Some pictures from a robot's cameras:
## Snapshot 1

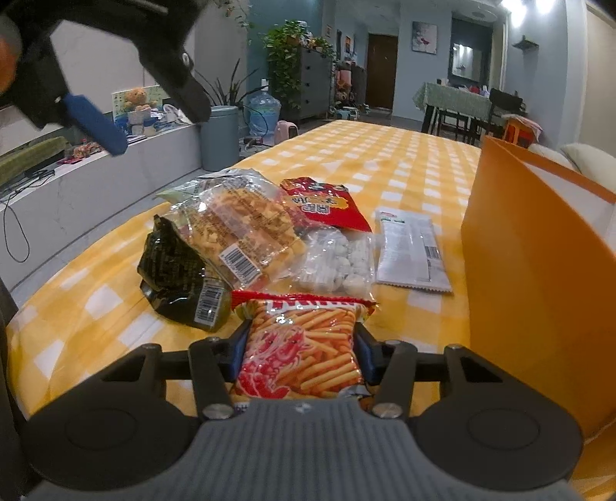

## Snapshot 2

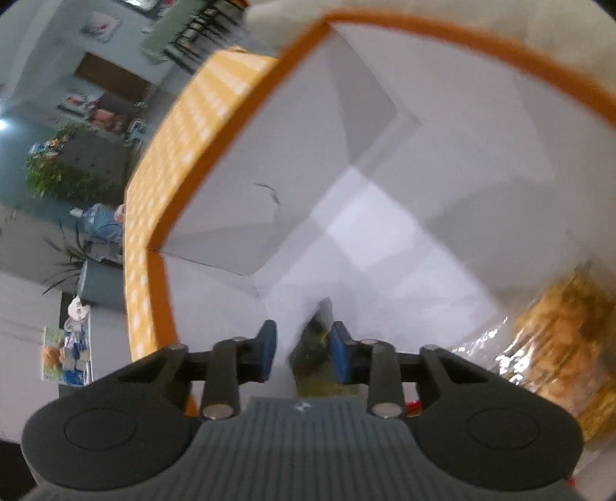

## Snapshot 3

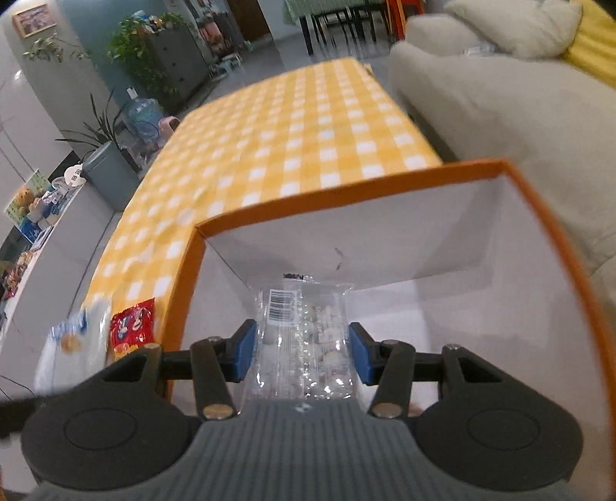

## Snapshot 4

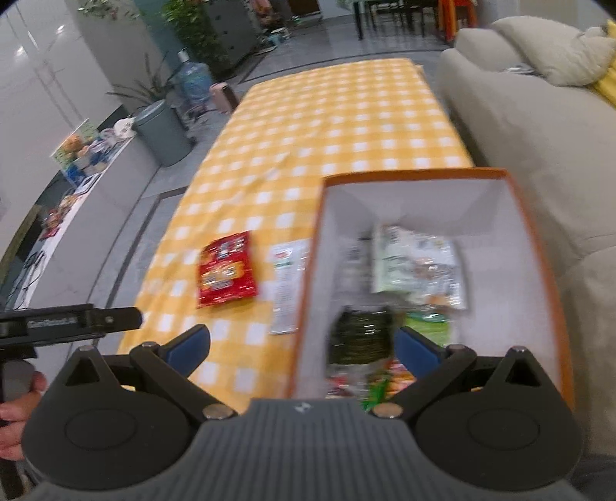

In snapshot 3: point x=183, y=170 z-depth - 0.525 m
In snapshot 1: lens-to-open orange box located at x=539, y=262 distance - 0.099 m
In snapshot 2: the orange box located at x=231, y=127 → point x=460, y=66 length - 0.140 m
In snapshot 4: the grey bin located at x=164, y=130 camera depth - 1.488 m
